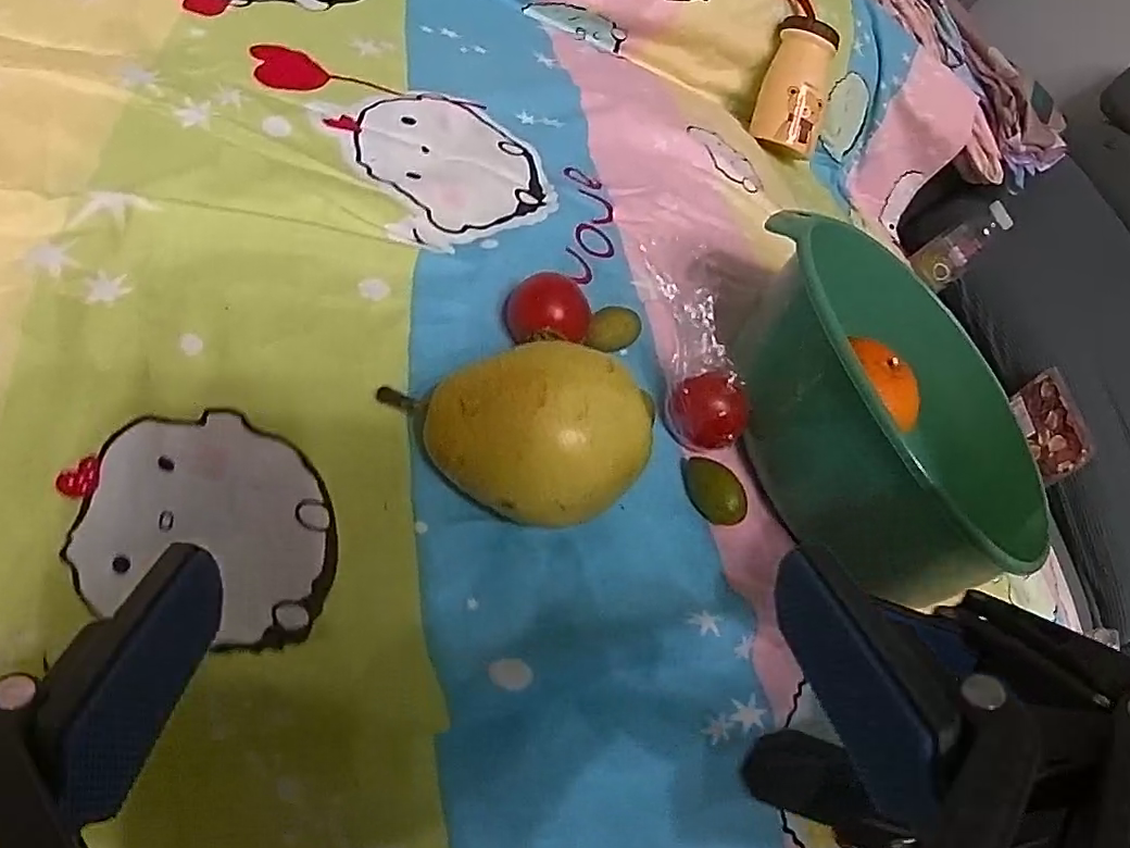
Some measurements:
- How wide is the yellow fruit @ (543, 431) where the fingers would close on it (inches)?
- Around 2.3 inches.
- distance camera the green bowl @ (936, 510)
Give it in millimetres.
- Around 196 millimetres.
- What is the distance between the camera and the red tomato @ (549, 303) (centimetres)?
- Around 24.0 centimetres.
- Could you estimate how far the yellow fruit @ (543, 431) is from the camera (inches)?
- Around 6.8 inches.
